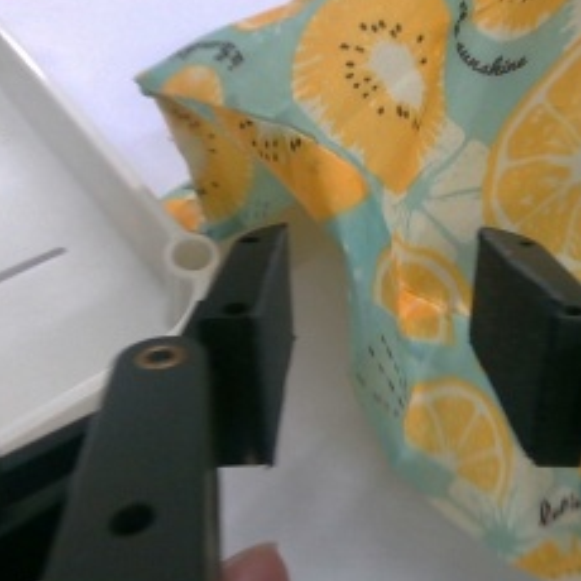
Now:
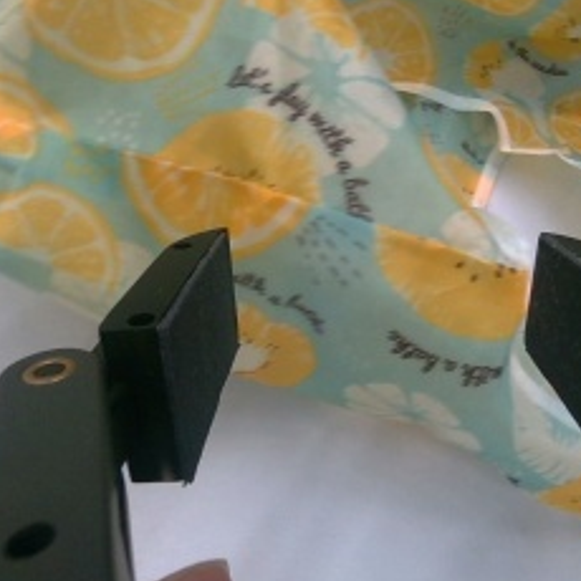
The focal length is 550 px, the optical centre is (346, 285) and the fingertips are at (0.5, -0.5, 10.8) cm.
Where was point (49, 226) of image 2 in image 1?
[459, 429]
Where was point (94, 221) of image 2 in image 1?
[494, 422]
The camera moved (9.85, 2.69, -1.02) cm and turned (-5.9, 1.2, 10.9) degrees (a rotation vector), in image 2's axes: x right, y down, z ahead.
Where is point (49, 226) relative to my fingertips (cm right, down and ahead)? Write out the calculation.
Same point in image 1: (459, 429)
Lens distortion: small
With the camera's turn undone = (459, 429) rotated by (5.9, -1.2, -10.9) degrees = (464, 348)
Parallax in x = 464 - 49 = 415 px
Pixels from centre = 464 - 346 = 118 px
Depth = (focal length * move right - pixels from centre * move ahead) / parallax = (550 * 9.85 - 118 * (-1.02)) / 415 = (5417.5 - (-120.36)) / 415 = 5537.86 / 415 = 13.3 cm
Right of the camera = (x - centre x) * depth / focal length = (49 - 346) * 13.3 / 550 = -7.2 cm
Down from the camera = (y - centre y) * depth / focal length = (226 - 285) * 13.3 / 550 = -1.4 cm
Offset = (right, down, depth) - fingertips = (-7.2, -1.4, 13.3) - (0.5, -0.5, 10.8) = (-7.7, -0.9, 2.5) cm
Between the fingers? no
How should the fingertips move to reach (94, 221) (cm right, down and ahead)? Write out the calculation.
Same point in image 1: (494, 422)
Lens distortion: small
With the camera's turn undone = (494, 422) rotated by (5.9, -1.2, -10.9) degrees = (497, 334)
Parallax in x = 497 - 94 = 403 px
Pixels from centre = 497 - 346 = 151 px
Depth = (focal length * move right - pixels from centre * move ahead) / parallax = (550 * 9.85 - 151 * (-1.02)) / 403 = (5417.5 - (-154.02)) / 403 = 5571.52 / 403 = 13.8 cm
Right of the camera = (x - centre x) * depth / focal length = (94 - 346) * 13.8 / 550 = -6.3 cm
Down from the camera = (y - centre y) * depth / focal length = (221 - 285) * 13.8 / 550 = -1.6 cm
Offset = (right, down, depth) - fingertips = (-6.3, -1.6, 13.8) - (0.5, -0.5, 10.8) = (-6.8, -1.1, 3.0) cm
Between the fingers? no
